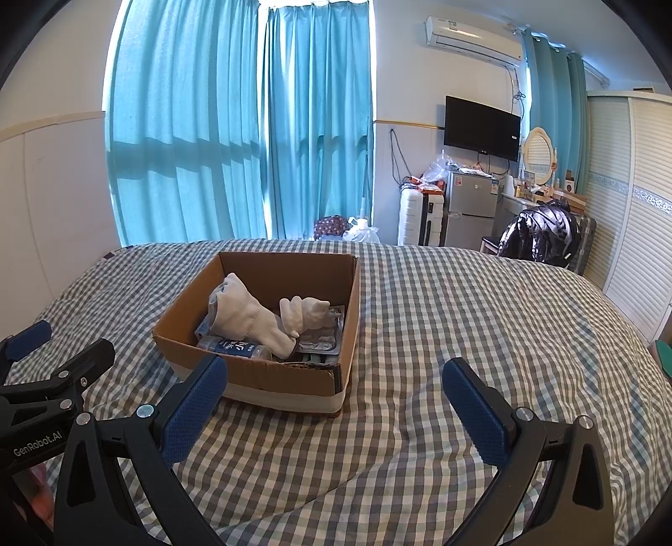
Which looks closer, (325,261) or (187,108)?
(325,261)

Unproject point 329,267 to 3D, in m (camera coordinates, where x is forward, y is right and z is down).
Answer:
(0.366, -0.009, -0.020)

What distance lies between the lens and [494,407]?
0.064 meters

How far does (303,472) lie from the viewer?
20.9 cm

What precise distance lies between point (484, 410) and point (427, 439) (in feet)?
0.706

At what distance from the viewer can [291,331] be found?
324mm

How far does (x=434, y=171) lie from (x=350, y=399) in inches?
73.11

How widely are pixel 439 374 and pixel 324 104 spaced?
2248mm

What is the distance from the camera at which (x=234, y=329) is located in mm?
285

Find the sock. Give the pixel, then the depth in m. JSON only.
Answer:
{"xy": [246, 316], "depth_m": 0.294}

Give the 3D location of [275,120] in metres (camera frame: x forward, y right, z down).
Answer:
(1.862, -0.512, -1.381)

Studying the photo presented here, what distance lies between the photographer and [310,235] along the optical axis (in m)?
2.390

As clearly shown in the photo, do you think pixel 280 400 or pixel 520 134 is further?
pixel 520 134

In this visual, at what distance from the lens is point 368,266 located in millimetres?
512

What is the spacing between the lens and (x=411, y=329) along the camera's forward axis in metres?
0.374

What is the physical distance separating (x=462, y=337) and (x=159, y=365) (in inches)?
17.79

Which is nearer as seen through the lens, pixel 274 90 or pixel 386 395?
pixel 386 395

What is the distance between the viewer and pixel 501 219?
179.5cm
